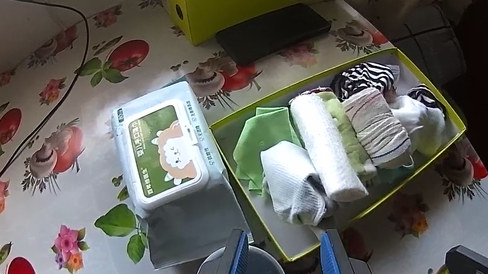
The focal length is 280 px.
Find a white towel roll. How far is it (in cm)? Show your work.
Location: (319, 135)
Endpoints: (309, 156), (342, 141)
Size in pixels = √((342 − 309)² + (156 − 141)²) = 36 px
Physical size ≈ 3.0 cm
Distance = focal length × physical size / size in pixels = 280 × 3.0 / 36 = 23.3 cm
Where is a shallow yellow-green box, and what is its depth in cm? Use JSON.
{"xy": [205, 10], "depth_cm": 30.9}
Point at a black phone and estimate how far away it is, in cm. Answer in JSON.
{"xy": [262, 36], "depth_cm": 35.7}
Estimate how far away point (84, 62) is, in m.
0.33
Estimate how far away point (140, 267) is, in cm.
23.9
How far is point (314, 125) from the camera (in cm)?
23.2
